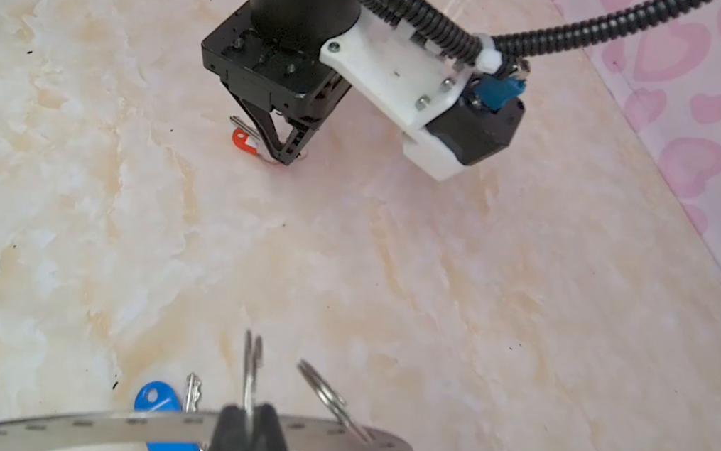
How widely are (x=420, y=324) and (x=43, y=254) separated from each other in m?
0.24

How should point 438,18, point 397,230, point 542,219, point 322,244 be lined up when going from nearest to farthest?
point 438,18
point 322,244
point 397,230
point 542,219

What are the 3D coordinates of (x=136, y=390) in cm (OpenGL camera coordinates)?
(-11.9, -8.2, -24.6)

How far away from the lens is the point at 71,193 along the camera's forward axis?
0.27 meters

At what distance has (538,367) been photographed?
383 mm

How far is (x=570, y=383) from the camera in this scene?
0.39 m

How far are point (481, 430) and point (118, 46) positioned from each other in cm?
35.5

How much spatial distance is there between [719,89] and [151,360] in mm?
591

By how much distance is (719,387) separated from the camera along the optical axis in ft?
1.51

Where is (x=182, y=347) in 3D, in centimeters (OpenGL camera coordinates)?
(-10.2, -6.5, -26.6)

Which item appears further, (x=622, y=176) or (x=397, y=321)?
(x=622, y=176)

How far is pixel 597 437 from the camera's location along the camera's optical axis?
0.38m

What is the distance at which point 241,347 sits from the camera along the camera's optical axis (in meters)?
0.28

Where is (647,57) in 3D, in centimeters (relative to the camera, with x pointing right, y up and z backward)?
(31.4, 18.3, -61.7)

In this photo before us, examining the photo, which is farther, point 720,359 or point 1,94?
point 720,359

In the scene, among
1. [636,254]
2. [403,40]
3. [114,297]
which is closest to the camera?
[403,40]

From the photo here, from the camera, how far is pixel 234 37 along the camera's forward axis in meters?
0.23

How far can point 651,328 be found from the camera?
45.5 cm

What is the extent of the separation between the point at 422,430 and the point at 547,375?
0.11 meters

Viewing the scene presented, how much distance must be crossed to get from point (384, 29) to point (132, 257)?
0.19m

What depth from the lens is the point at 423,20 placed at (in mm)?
194

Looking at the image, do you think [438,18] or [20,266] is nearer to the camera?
[438,18]

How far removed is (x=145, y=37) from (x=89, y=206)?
0.15 metres
